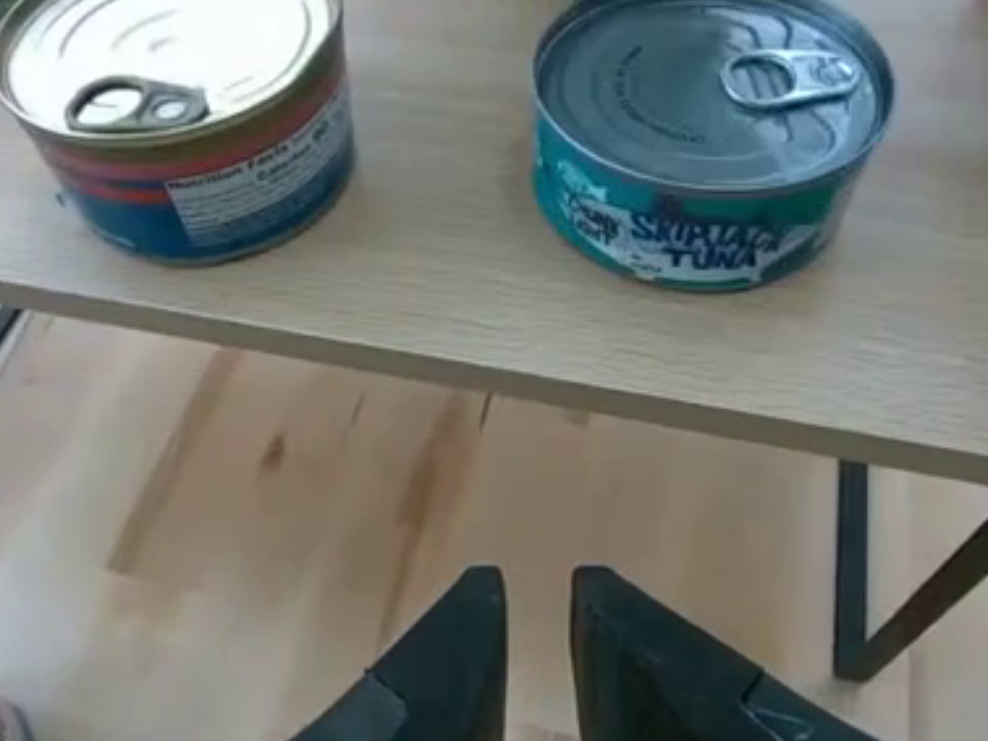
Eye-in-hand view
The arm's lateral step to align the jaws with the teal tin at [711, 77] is 5.0 cm right.
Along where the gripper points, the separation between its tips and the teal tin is 12.7 cm.
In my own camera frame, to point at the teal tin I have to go up.
